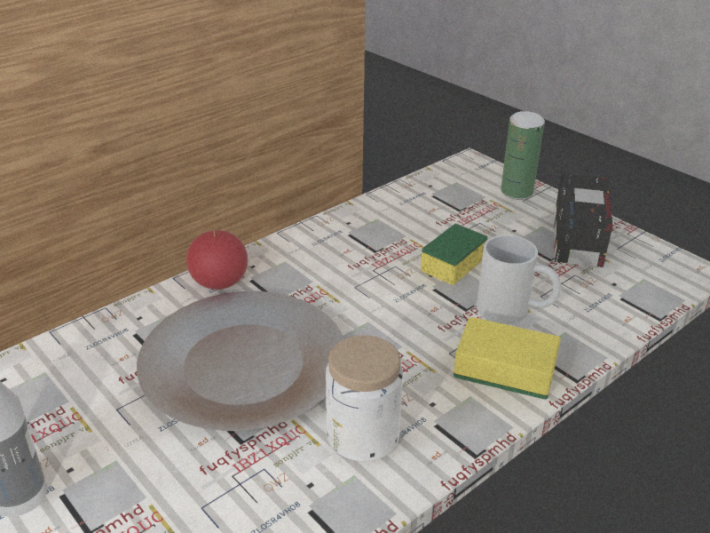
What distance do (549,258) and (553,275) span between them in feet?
0.554

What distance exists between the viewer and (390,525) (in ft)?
2.615

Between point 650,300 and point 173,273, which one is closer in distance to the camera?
point 650,300

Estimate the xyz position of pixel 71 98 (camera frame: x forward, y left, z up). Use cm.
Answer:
(123.7, 43.3, 25.7)

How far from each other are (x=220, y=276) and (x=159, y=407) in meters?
0.223

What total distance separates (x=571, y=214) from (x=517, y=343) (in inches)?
10.40

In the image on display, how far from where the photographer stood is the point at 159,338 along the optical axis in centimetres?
99.9

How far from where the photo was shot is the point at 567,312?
1.074 metres

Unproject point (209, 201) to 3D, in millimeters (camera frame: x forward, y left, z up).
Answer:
(1507, 271, 121)

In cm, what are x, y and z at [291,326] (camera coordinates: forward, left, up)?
(103.3, 8.1, -7.6)

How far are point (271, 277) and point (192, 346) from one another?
0.174m

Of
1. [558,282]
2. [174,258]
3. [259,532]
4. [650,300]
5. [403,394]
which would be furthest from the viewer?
[174,258]

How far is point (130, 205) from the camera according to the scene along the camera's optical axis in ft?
4.580

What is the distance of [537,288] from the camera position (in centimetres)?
111.7

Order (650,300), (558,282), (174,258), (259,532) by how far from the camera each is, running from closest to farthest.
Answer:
1. (259,532)
2. (558,282)
3. (650,300)
4. (174,258)

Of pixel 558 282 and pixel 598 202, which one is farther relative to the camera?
pixel 598 202

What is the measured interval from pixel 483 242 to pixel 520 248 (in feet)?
0.315

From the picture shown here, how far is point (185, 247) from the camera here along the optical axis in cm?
151.8

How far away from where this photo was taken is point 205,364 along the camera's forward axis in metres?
0.978

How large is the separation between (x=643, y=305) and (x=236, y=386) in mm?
552

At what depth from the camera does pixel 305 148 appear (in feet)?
5.285

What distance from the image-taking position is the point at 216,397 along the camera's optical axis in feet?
3.061

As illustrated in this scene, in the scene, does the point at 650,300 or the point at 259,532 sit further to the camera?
the point at 650,300
